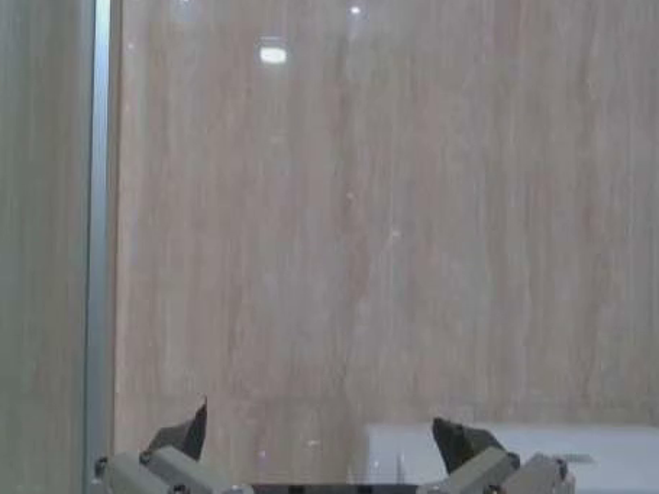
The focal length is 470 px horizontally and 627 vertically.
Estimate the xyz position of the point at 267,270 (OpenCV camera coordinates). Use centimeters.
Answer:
(-10.1, 2.8, 74.0)

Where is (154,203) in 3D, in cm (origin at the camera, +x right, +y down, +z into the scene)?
(-27.7, -5.0, 72.7)

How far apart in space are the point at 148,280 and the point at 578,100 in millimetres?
729

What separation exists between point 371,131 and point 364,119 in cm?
1.9

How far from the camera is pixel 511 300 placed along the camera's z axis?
0.771 meters

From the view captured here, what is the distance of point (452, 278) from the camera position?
770mm

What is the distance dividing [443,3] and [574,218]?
340 mm

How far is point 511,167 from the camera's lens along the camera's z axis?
791 mm

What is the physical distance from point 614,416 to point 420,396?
0.308m

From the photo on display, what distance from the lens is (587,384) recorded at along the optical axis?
761 mm

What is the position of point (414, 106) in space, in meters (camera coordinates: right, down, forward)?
(0.137, -0.171, 0.792)

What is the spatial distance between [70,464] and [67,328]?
14.2 cm

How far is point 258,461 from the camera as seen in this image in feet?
2.311

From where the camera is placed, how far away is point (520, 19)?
817 millimetres

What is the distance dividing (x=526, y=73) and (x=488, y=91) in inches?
2.67

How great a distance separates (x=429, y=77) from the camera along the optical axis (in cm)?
79.9

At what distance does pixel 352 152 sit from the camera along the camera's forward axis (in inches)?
30.55

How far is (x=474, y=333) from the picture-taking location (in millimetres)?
764
